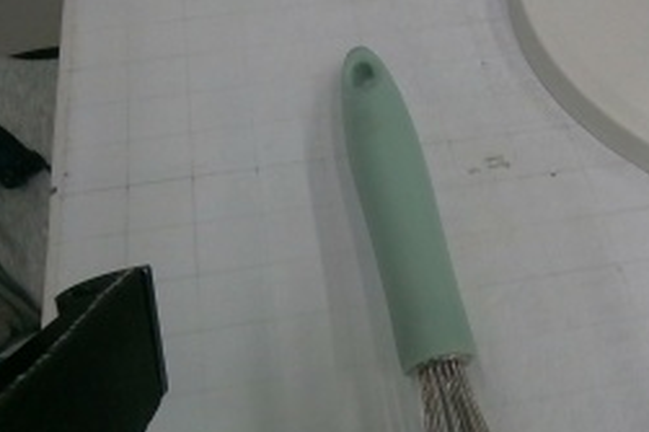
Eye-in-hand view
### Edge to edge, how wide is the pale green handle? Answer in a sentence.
The real-world width of the pale green handle is close to 2.1cm.

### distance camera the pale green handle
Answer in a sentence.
From the viewpoint of this photo, the pale green handle is 15.4cm away.

